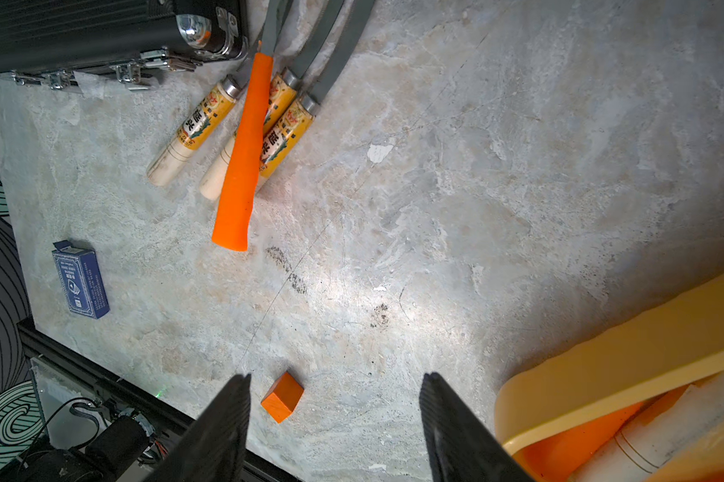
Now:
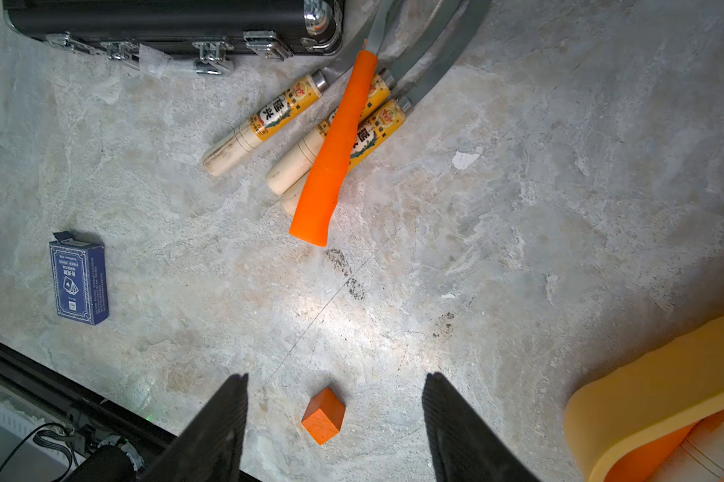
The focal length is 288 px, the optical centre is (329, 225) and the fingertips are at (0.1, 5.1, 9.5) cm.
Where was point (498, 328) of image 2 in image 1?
[430, 319]
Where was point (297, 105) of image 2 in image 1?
[214, 114]
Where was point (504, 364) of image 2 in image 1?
[440, 353]
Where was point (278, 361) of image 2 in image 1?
[243, 348]
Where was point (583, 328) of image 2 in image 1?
[513, 319]
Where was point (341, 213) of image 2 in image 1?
[274, 213]
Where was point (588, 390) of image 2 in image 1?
[521, 378]
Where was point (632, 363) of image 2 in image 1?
[566, 353]
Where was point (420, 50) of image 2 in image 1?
[317, 44]
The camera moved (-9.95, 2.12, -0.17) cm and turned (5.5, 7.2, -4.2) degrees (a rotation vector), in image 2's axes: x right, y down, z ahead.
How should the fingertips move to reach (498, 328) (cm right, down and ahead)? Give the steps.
Match in image 1: (430, 319)
Lens distortion: small
Corrected for the turn = (430, 319) rotated by (-5.5, -7.2, 4.2) degrees = (386, 353)
Parallax in x = 386 - 498 = -112 px
Pixels from centre = 386 - 329 = 57 px
Depth = (focal length * move right - pixels from centre * move ahead) / parallax = (288 * (-9.95) - 57 * (-0.17)) / (-112) = (-2865.6 - (-9.69)) / (-112) = -2855.91 / (-112) = 25.5 cm
Right of the camera ≈ 14.9 cm
Down from the camera ≈ 8.5 cm
From the fingertips = (right, down, depth) - fingertips = (14.9, 8.5, 25.5) - (0.1, 5.1, 9.5) = (14.8, 3.4, 16.0) cm
If I closed now, would that point be between the fingertips? no
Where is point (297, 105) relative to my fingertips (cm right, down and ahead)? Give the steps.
Match in image 1: (214, 114)
Lens distortion: small
Corrected for the turn = (214, 114) rotated by (-5.5, -7.2, 4.2) degrees = (182, 130)
Parallax in x = 182 - 297 = -115 px
Pixels from centre = 182 - 329 = -147 px
Depth = (focal length * move right - pixels from centre * move ahead) / parallax = (288 * (-9.95) - (-147) * (-0.17)) / (-115) = (-2865.6 - 24.99) / (-115) = -2890.59 / (-115) = 25.1 cm
Right of the camera ≈ -2.8 cm
Down from the camera ≈ -9.8 cm
From the fingertips = (right, down, depth) - fingertips = (-2.8, -9.8, 25.1) - (0.1, 5.1, 9.5) = (-2.9, -14.9, 15.6) cm
If I closed now, would that point be between the fingertips? no
